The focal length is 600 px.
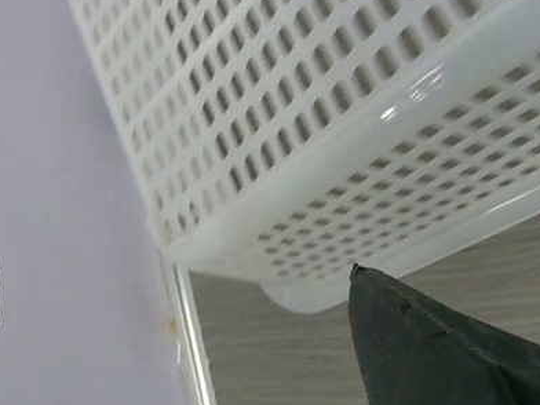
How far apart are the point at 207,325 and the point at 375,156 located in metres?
0.23

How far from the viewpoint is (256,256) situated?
25.7 centimetres

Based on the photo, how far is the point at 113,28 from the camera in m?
0.28

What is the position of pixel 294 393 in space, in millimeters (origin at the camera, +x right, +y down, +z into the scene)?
(13, 114, 359)

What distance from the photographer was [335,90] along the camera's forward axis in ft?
0.67

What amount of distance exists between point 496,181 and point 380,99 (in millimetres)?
91

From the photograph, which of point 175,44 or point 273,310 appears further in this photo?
point 273,310

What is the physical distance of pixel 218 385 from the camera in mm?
400

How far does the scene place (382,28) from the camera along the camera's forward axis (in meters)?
0.19

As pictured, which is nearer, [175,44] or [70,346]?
[175,44]

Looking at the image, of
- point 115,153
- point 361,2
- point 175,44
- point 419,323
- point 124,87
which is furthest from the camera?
point 115,153

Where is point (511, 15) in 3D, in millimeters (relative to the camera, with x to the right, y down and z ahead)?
(62, -49, 166)

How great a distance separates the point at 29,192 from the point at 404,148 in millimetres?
311

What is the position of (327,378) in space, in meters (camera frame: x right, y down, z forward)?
(0.031, 0.099, 0.342)

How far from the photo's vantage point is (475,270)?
0.934 feet

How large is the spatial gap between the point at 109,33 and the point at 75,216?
0.21 metres

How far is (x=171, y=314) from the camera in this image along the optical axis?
0.49 metres

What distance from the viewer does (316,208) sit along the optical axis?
0.748ft

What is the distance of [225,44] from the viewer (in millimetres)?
238

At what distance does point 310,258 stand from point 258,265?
0.085 feet

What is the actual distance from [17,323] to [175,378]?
147mm

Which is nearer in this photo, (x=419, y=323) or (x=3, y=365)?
(x=419, y=323)

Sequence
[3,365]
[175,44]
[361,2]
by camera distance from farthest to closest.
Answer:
[3,365] > [175,44] > [361,2]
